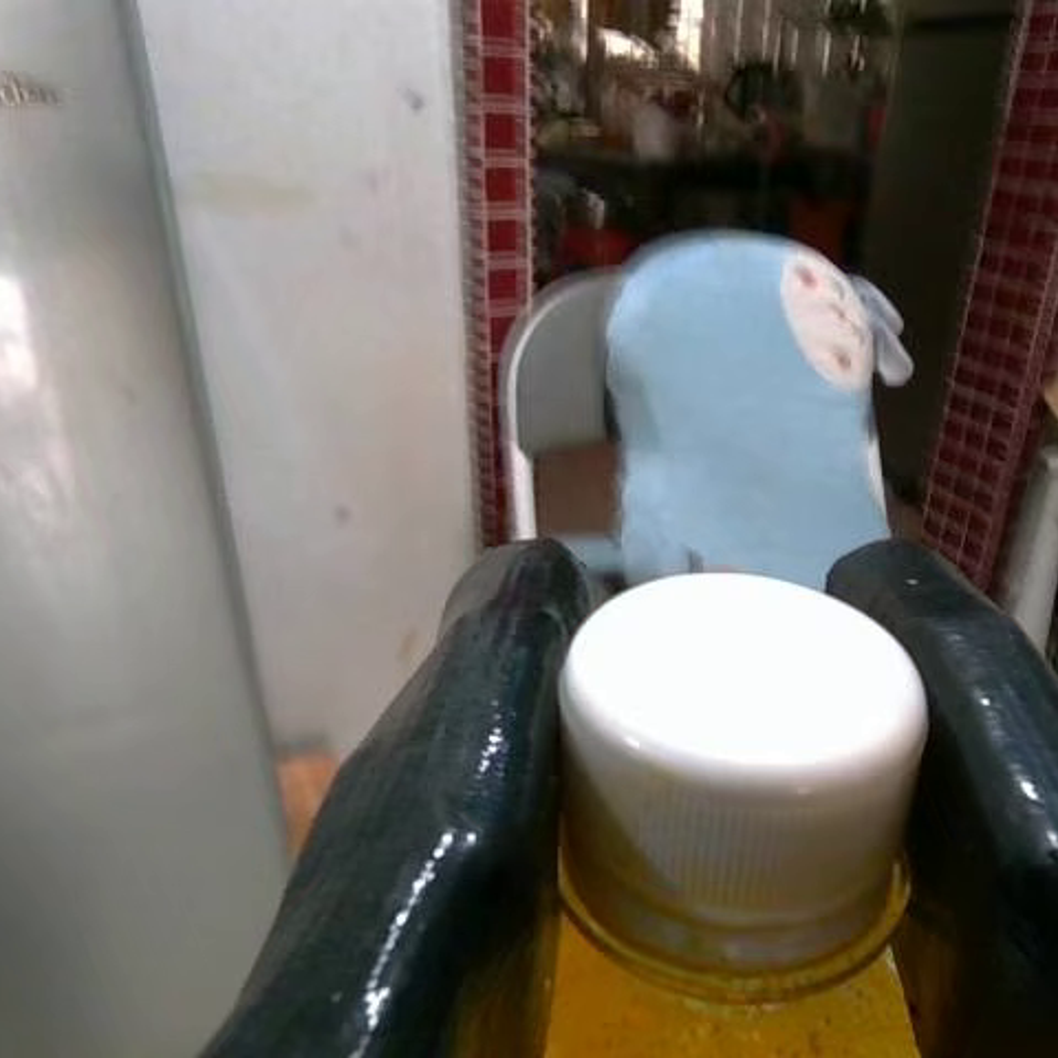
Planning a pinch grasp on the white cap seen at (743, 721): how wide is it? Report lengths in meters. 0.025 meters
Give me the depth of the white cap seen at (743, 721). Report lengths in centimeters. About 6.3 centimeters from the camera.
